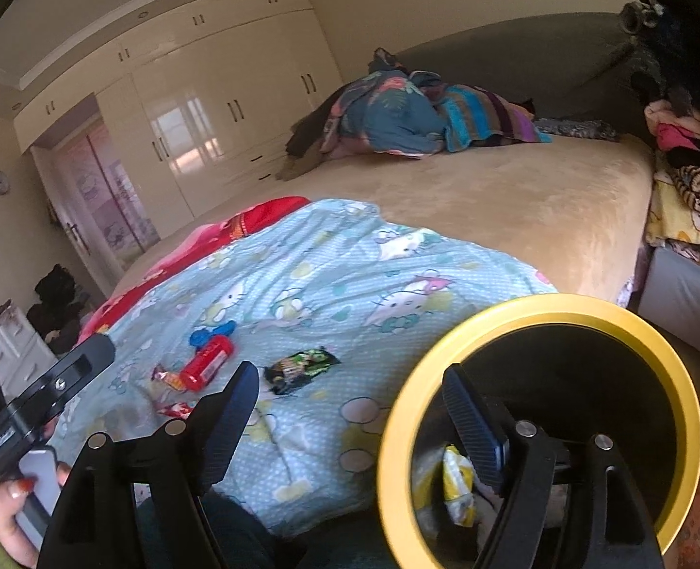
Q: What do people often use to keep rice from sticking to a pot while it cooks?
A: Enough water and low heat
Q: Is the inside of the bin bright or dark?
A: Mostly dark
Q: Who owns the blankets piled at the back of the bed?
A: The photo doesn't show who owns them.
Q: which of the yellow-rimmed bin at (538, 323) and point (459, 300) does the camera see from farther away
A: point (459, 300)
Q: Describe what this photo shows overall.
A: It shows a bedroom with a large bed that has a beige cover, a pale blue patterned cloth and a heap of colourful fabric on it. A few small items, including a red cylindrical one, lie on the blue cloth, and a dark bin with a yellow rim stands in front. Glossy cream cabinets line the wall behind, and black gripper parts show at the bottom and left.
